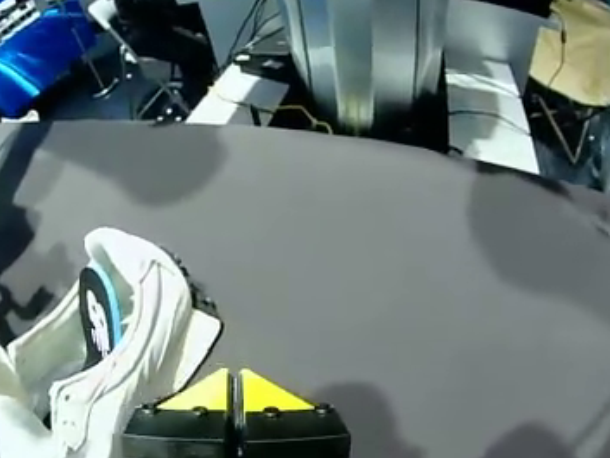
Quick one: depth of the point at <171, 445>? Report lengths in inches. About 2.5 inches.
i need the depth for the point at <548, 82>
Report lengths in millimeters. The camera is 1237 millimeters from the point at <548, 82>.
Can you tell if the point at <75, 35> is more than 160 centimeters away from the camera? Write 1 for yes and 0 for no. 1
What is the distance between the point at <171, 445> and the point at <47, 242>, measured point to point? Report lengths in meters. Looks like 0.423 meters.
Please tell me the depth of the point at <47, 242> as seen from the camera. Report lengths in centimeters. About 37.2 centimeters.
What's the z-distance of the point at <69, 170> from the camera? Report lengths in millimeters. Approximately 452 millimeters.
